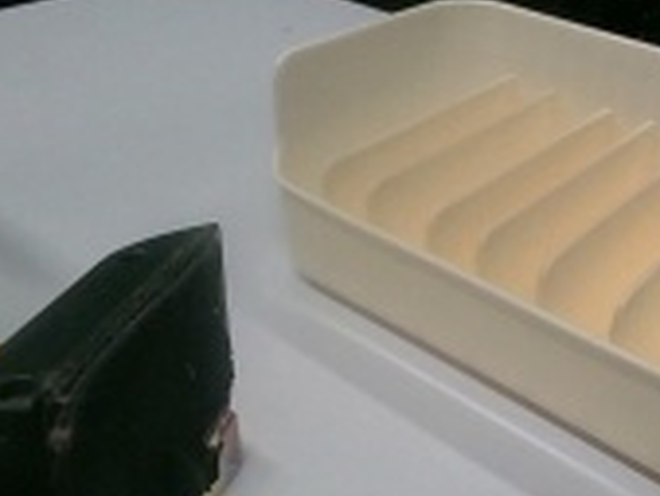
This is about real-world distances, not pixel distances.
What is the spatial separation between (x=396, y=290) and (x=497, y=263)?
46 mm

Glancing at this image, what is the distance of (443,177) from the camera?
13.15 inches

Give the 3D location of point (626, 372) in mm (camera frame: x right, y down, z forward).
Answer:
(90, 38, 247)

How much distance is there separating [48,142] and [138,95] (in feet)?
0.236

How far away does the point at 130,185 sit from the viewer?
44.9 cm

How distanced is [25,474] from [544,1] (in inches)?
69.10

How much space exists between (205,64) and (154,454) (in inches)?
20.76

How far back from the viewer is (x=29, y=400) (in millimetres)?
67

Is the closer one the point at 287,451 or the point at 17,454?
the point at 17,454

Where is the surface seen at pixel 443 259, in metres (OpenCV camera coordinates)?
(0.041, 0.004, 0.299)

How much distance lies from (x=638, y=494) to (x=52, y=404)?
0.240 metres

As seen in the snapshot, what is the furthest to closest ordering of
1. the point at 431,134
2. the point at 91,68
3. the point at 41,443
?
the point at 91,68, the point at 431,134, the point at 41,443

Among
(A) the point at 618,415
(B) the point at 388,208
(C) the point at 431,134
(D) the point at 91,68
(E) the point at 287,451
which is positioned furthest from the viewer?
(D) the point at 91,68

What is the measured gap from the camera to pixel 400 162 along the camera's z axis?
346 mm

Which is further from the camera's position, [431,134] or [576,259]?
[431,134]

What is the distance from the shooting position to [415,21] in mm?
388

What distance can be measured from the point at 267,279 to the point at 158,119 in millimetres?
178

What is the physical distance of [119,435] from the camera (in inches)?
2.97

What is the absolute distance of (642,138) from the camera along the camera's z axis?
0.341 m

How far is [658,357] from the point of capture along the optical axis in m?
0.279

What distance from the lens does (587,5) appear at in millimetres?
1673

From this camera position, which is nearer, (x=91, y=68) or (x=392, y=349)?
(x=392, y=349)

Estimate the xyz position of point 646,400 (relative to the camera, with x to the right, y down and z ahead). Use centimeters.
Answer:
(9.6, 4.7, 24.7)
